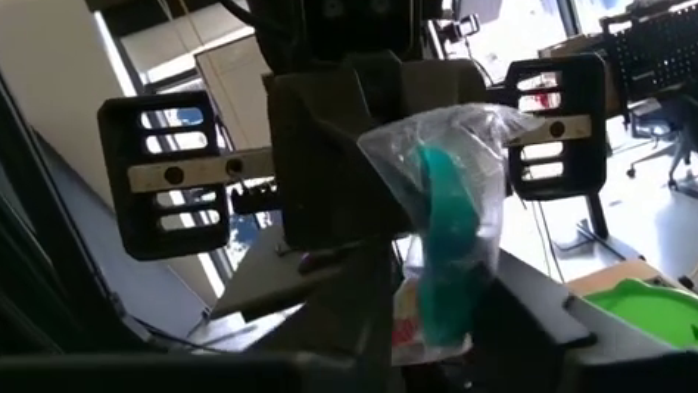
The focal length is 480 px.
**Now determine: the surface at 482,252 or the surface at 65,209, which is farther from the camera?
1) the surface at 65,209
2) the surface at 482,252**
1)

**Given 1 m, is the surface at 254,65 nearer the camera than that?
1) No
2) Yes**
1)

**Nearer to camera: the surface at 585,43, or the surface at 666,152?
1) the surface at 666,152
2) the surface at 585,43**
2)

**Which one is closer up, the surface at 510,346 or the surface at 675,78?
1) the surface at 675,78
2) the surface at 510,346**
2)

